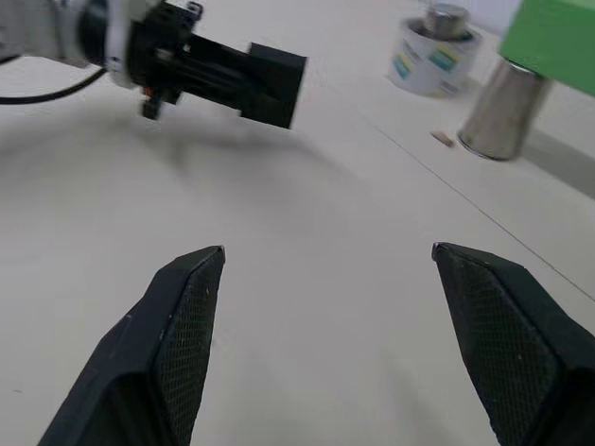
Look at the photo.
Taking point (502,277) as the reference, the box at (268,71) is farther away by 180 mm.
Of point (147,301) and point (432,146), the more distant from the viewpoint is point (432,146).
From where the picture was taken, point (571,420) is about 59 mm away.
The estimated depth of point (313,147) from the camera is 314 mm.
